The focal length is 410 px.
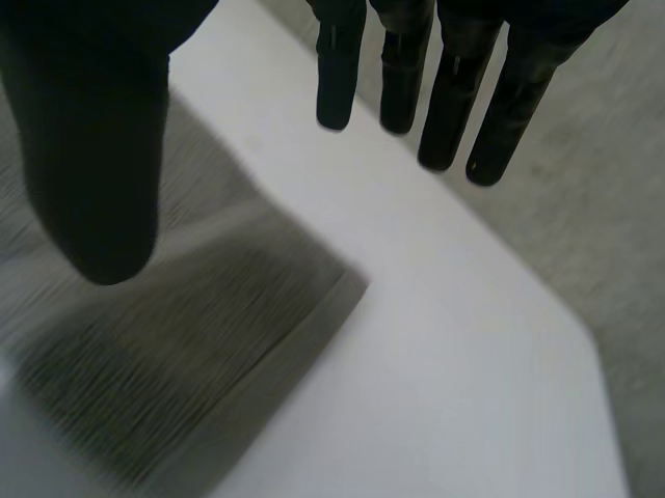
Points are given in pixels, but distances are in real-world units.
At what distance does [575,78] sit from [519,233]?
0.723 ft

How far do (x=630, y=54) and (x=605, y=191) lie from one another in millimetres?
167

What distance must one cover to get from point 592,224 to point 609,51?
0.721ft

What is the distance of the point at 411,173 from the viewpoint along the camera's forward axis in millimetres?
594

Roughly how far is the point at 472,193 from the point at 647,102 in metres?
0.23

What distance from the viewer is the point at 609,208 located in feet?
1.78

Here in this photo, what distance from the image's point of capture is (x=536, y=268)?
61.7 cm

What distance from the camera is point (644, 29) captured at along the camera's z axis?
0.47 m

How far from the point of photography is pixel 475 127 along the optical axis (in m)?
0.59

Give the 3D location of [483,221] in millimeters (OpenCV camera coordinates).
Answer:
(239, -37, 631)

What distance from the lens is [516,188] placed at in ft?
1.94

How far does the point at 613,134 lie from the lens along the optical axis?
1.701 ft

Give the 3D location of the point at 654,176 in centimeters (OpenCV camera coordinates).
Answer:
(41.0, -8.7, 51.1)

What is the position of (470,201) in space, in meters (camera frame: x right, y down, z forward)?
(0.218, -0.068, 0.631)

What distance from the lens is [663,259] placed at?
533 millimetres

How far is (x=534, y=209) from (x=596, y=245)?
0.10 meters

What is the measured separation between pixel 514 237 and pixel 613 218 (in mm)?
127

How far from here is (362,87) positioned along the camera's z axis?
64.5cm
